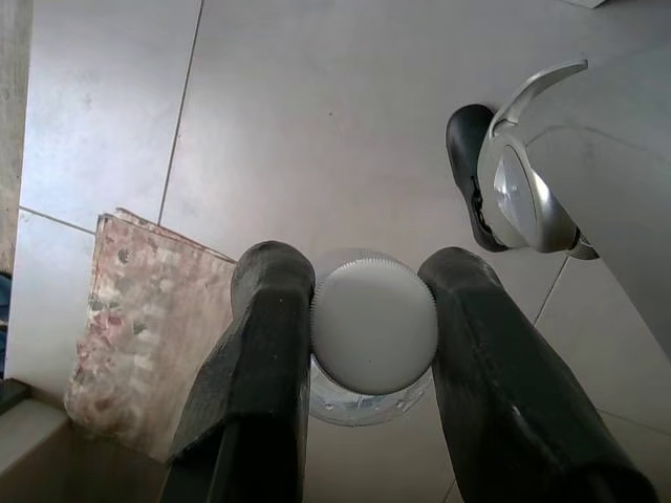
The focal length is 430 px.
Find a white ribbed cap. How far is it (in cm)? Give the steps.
Pixel: (373, 308)
Edge pixels: (374, 258), (374, 394)
Span in pixels = 394 - 258 = 136 px
Actual span ≈ 2.6 cm
Depth = focal length × actual span / span in pixels = 430 × 2.6 / 136 = 8.2 cm
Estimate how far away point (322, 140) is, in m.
0.583
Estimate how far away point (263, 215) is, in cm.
62.6
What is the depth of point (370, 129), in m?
0.570
